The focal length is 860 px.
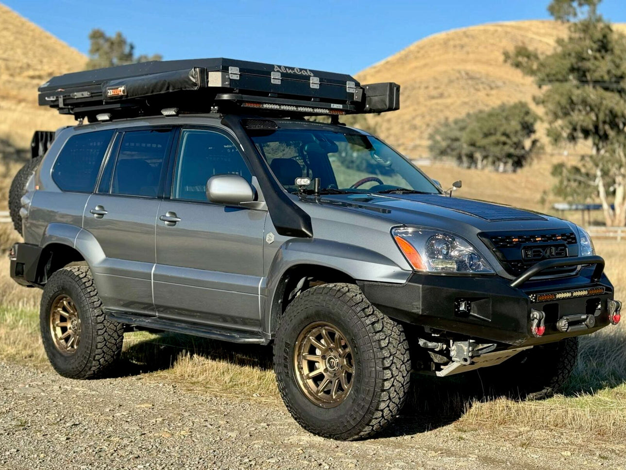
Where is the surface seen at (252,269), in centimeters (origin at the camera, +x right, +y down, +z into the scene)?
(-41, 24, 581)

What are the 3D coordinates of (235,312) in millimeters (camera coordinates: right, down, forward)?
(-532, 536, 5940)

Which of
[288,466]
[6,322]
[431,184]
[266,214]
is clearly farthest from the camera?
[6,322]

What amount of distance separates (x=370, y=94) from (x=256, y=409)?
115 inches

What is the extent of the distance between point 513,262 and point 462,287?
427 millimetres

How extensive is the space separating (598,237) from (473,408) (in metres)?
30.8

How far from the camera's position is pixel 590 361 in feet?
25.1

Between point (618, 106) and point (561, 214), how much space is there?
1173 cm

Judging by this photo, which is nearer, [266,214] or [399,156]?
[266,214]

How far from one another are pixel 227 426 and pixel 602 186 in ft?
143

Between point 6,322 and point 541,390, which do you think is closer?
point 541,390

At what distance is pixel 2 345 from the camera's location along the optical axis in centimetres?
834

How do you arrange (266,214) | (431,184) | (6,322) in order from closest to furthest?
(266,214) < (431,184) < (6,322)

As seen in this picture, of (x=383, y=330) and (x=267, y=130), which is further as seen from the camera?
(x=267, y=130)

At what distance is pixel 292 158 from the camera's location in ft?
20.2

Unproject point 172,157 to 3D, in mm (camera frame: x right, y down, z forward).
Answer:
(-1064, -584, 6509)

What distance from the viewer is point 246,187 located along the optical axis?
5.70m

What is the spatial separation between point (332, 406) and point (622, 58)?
43006mm

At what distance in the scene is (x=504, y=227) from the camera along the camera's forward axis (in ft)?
17.3

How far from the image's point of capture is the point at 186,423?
5.73 metres

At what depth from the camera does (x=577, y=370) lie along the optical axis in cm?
739

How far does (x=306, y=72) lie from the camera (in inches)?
269

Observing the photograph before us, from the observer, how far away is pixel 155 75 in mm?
6609
